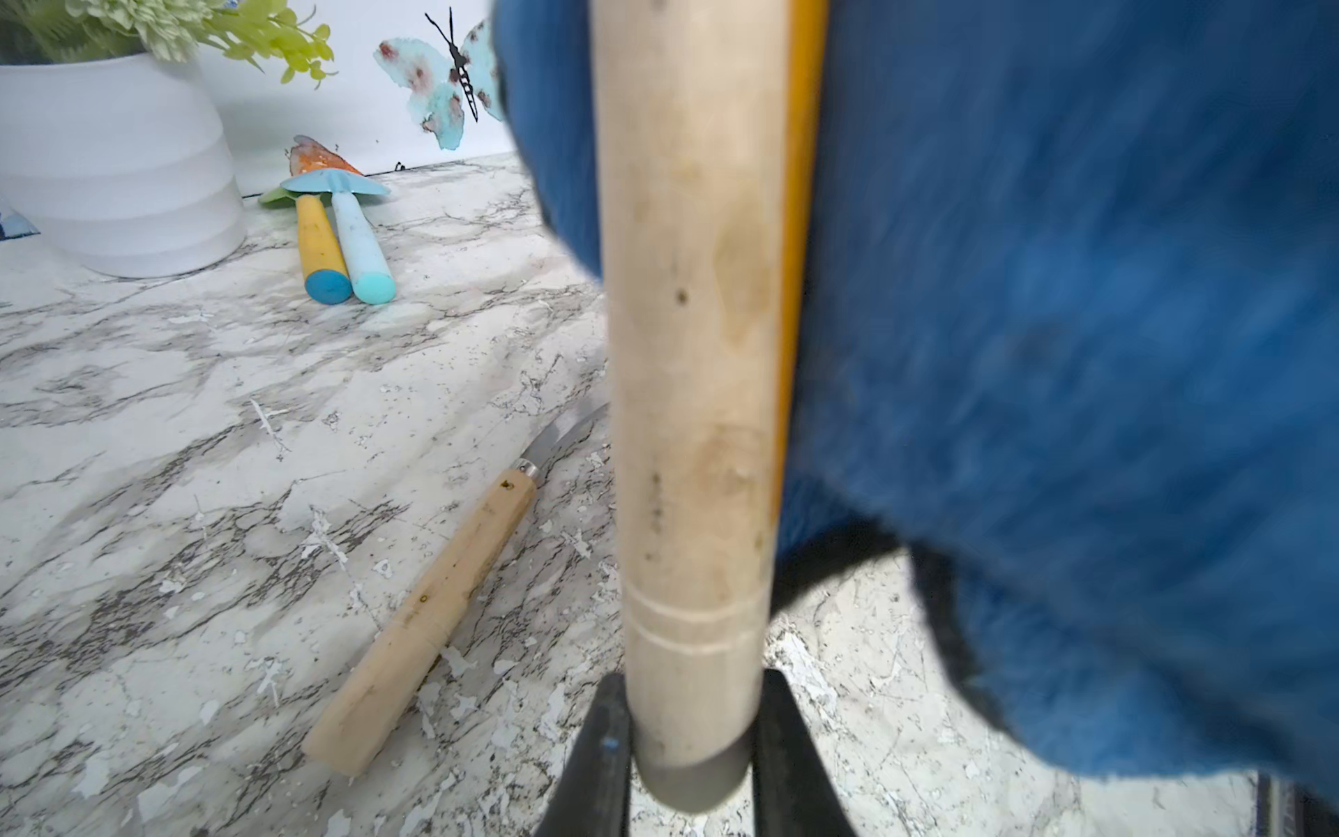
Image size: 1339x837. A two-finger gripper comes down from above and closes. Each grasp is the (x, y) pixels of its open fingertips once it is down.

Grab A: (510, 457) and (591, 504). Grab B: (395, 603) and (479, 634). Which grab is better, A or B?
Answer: B

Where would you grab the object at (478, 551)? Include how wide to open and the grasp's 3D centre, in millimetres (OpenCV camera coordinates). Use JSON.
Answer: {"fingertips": [[407, 580], [493, 619]], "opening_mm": 43, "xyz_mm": [-101, 73, 211]}

